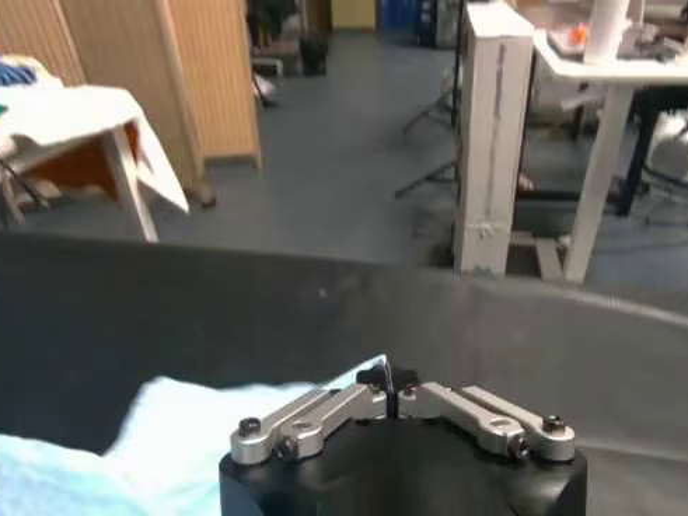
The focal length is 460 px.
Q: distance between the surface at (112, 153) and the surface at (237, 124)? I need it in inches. 58.7 in.
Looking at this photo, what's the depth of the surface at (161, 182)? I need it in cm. 112.9 cm.
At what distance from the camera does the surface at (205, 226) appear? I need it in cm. 214.7 cm.
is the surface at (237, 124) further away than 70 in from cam Yep.
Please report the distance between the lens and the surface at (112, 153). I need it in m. 1.069 m.
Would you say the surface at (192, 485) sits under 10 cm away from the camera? Nope.
